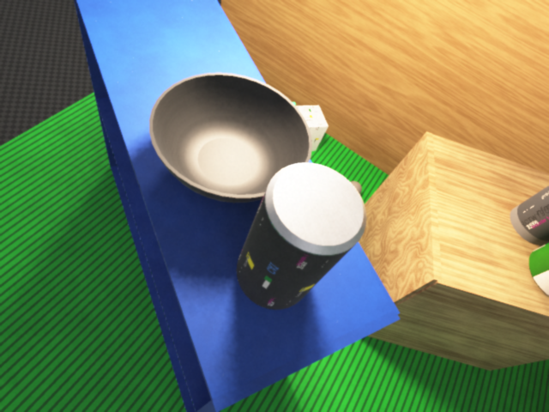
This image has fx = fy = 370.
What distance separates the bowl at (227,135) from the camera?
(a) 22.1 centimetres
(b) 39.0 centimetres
(b) 39.0 centimetres
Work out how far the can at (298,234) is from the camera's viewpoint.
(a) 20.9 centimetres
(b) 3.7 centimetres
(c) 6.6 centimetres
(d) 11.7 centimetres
(a) 20.9 centimetres
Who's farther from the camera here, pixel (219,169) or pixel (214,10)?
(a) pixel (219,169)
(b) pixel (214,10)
(b) pixel (214,10)
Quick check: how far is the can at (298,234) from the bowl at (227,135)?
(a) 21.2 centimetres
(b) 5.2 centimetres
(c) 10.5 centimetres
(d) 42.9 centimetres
(a) 21.2 centimetres
